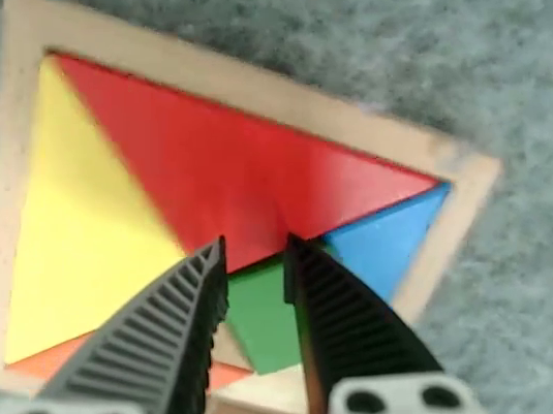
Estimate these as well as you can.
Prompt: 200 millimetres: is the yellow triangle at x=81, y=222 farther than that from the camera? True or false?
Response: false

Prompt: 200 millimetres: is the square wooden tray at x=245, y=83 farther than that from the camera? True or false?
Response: false

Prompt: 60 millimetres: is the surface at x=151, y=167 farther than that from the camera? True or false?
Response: true

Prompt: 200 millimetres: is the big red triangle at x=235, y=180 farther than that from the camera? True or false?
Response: false

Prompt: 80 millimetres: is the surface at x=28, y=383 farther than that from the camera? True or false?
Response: true

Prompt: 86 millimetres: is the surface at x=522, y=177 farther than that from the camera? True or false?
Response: true

